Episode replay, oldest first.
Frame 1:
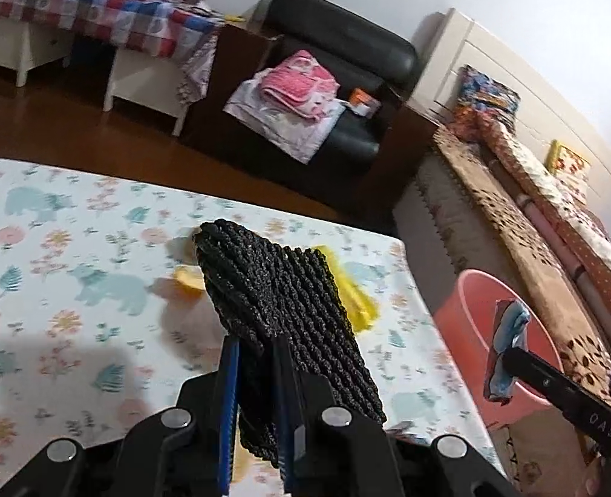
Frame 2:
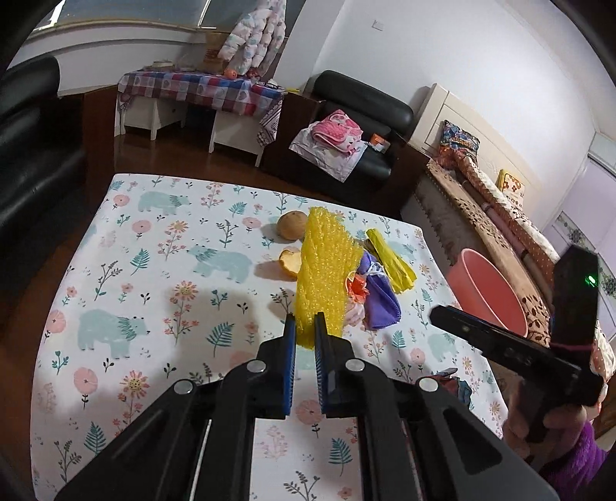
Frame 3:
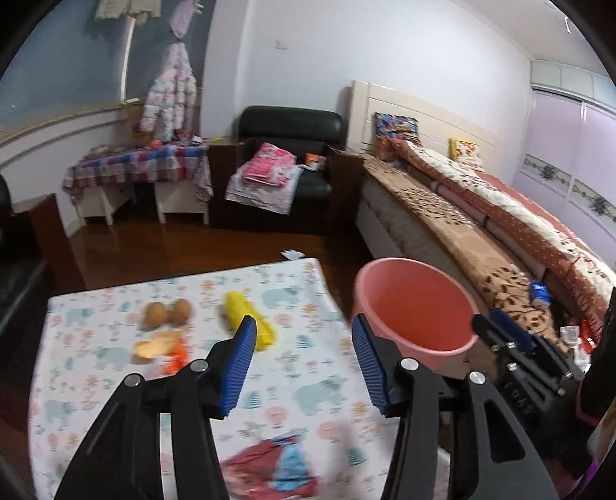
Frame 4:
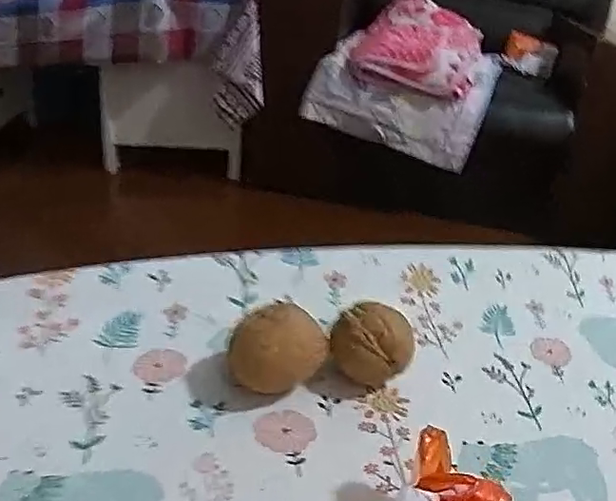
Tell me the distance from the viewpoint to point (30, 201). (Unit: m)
1.46 metres.
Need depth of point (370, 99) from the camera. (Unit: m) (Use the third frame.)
1.51 metres.
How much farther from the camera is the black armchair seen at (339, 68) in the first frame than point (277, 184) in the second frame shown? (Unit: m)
0.26 metres.
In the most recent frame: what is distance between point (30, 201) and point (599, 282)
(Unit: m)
1.47 metres.
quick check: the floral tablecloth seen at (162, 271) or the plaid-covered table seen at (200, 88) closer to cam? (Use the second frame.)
The floral tablecloth.
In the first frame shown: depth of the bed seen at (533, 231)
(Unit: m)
1.00 metres.
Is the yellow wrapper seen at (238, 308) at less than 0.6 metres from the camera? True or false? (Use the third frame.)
True.
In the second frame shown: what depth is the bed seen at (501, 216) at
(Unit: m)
0.87 metres.
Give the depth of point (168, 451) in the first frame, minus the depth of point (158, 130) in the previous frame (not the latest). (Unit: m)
-1.16 metres.
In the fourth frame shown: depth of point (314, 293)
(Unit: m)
0.28 metres.
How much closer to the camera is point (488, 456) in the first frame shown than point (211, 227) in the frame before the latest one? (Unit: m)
1.18 metres.
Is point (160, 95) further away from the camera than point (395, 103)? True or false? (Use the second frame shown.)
False.
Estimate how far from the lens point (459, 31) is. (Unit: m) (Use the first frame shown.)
1.62 metres.
